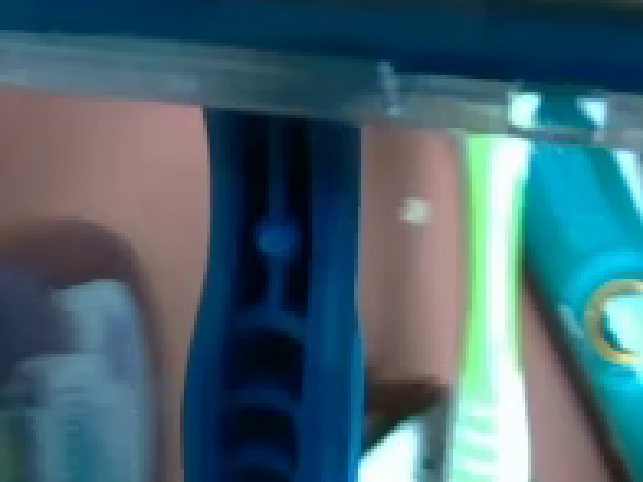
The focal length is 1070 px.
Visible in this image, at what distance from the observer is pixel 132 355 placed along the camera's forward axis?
0.212 m

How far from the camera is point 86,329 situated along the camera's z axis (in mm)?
195

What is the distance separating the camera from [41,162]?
243 mm

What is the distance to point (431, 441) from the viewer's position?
0.192m

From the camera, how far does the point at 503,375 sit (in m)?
0.185

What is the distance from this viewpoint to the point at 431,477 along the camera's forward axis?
0.191 metres

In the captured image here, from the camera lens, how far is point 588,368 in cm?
20.0

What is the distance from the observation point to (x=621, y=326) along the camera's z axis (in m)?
0.196

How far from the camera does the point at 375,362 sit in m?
0.223
